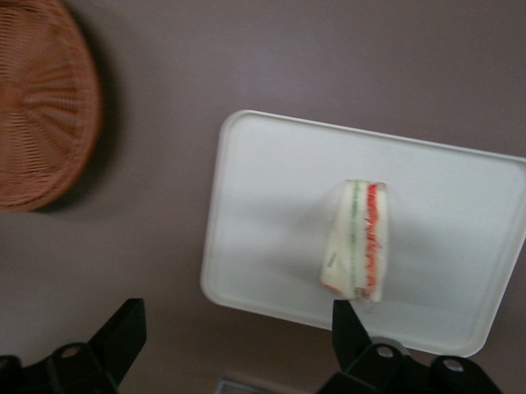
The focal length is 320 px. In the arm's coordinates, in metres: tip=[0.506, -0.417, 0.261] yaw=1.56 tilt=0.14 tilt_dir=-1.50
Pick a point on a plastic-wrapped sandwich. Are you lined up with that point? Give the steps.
Plastic-wrapped sandwich: at (355, 263)
Spot straight below the gripper: (282, 206)
Gap right in the image ≈ 0.086 m
Gap up in the image ≈ -0.052 m
Image right, in the arm's axes = (cos(yaw), sin(yaw)) = (cos(1.56), sin(1.56)) = (0.011, 1.000)
Image up, in the arm's axes = (-sin(yaw), cos(yaw)) = (-1.000, 0.011)
Move = gap right × image right + gap up × image up = 0.086 × (0.011, 1.000) + (-0.052) × (-1.000, 0.011) = (0.053, 0.085) m
Goal = tip + move = (0.506, -0.417) + (0.053, 0.085) = (0.559, -0.332) m
Distance to move = √(0.053² + 0.085²) = 0.100 m
Lined up (within 0.02 m)? 0.100 ≥ 0.02, so no
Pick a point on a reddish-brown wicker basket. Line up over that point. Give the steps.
Reddish-brown wicker basket: at (50, 94)
Spot straight below the gripper: (282, 206)
Gap right in the image ≈ -0.301 m
Gap up in the image ≈ 0.149 m
Image right, in the arm's axes = (cos(yaw), sin(yaw)) = (cos(1.56), sin(1.56)) = (0.011, 1.000)
Image up, in the arm's axes = (-sin(yaw), cos(yaw)) = (-1.000, 0.011)
Move = gap right × image right + gap up × image up = -0.301 × (0.011, 1.000) + 0.149 × (-1.000, 0.011) = (-0.152, -0.299) m
Goal = tip + move = (0.506, -0.417) + (-0.152, -0.299) = (0.354, -0.716) m
Distance to move = √((-0.152)² + (-0.299)²) = 0.335 m
Lined up already (within 0.02 m)? 0.335 ≥ 0.02, so no
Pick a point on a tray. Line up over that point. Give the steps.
Tray: at (457, 199)
Spot straight below the gripper: (282, 206)
Gap right in the image ≈ 0.209 m
Gap up in the image ≈ 0.013 m
Image right, in the arm's axes = (cos(yaw), sin(yaw)) = (cos(1.56), sin(1.56)) = (0.011, 1.000)
Image up, in the arm's axes = (-sin(yaw), cos(yaw)) = (-1.000, 0.011)
Move = gap right × image right + gap up × image up = 0.209 × (0.011, 1.000) + 0.013 × (-1.000, 0.011) = (-0.011, 0.209) m
Goal = tip + move = (0.506, -0.417) + (-0.011, 0.209) = (0.495, -0.208) m
Distance to move = √((-0.011)² + 0.209²) = 0.209 m
Lined up already (within 0.02 m)? 0.209 ≥ 0.02, so no
